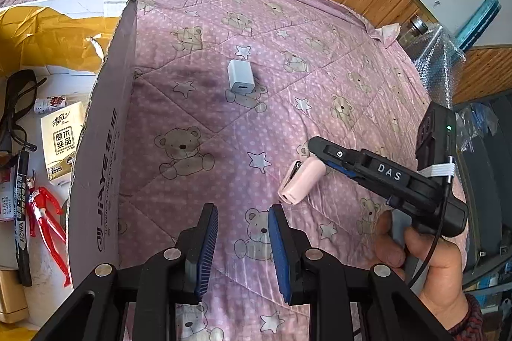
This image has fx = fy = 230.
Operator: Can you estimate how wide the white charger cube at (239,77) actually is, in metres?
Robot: About 0.034 metres, judging by the image.
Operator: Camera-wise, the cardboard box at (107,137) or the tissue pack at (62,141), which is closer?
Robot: The nearer one is the cardboard box.
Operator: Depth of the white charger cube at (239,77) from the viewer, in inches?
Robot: Depth: 11.5 inches.
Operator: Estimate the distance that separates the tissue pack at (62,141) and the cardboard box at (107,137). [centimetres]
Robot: Estimated: 8.6 centimetres.
